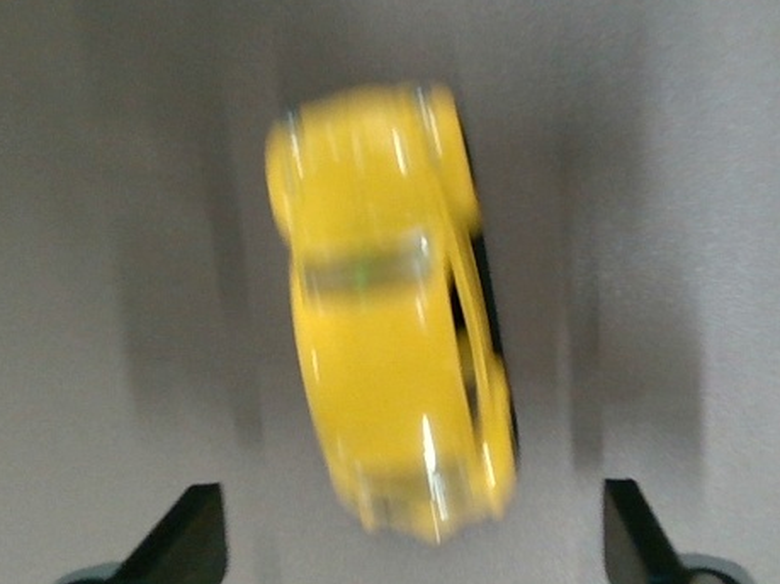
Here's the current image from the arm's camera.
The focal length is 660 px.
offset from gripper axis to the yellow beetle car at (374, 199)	left: 0.007 m, then up: 0.073 m
